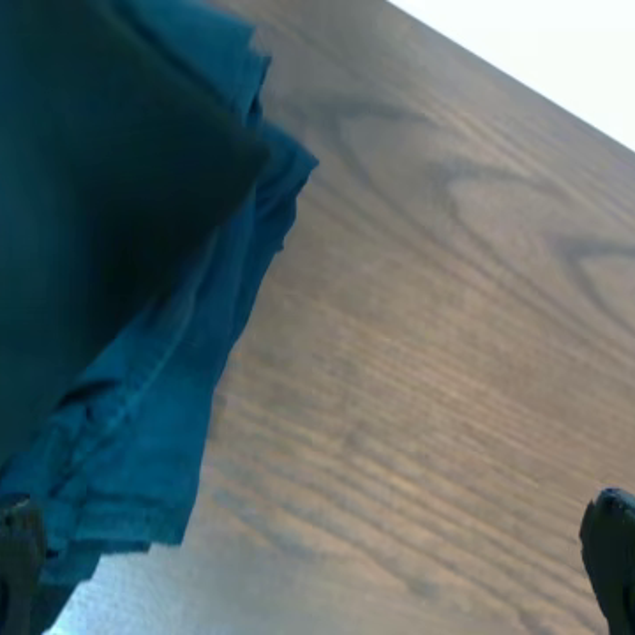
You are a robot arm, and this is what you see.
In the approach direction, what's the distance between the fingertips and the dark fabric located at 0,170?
109 mm
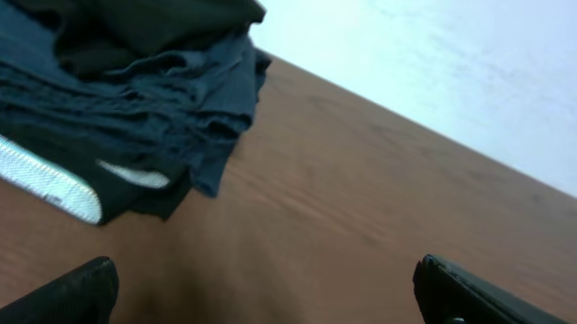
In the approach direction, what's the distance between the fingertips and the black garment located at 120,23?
162 mm
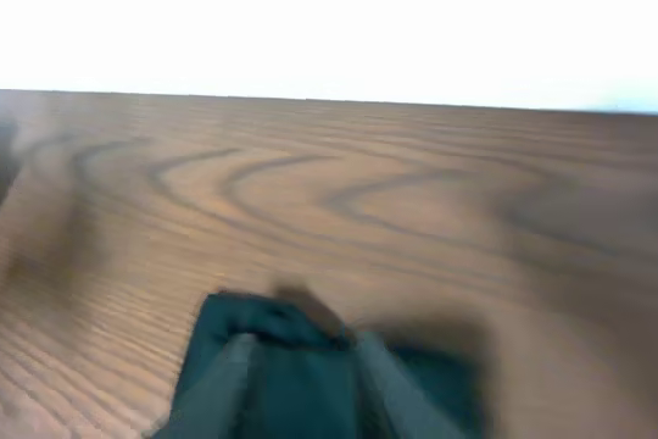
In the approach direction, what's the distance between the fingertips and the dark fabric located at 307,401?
118 mm
